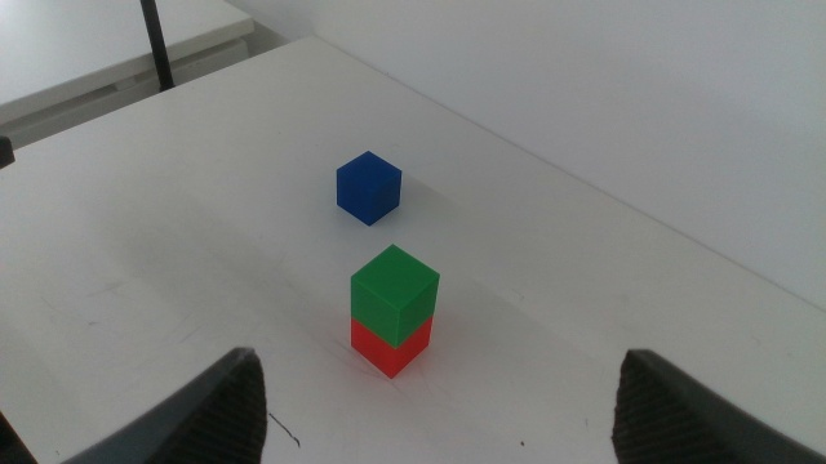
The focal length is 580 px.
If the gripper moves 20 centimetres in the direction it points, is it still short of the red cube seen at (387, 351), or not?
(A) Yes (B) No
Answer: A
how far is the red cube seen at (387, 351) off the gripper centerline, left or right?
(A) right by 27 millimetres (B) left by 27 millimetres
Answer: B
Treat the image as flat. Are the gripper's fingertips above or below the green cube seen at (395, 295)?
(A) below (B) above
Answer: A
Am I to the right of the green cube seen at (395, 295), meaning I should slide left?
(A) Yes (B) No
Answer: A
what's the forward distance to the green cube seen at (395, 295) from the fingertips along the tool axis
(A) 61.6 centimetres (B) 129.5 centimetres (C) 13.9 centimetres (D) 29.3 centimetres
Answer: D
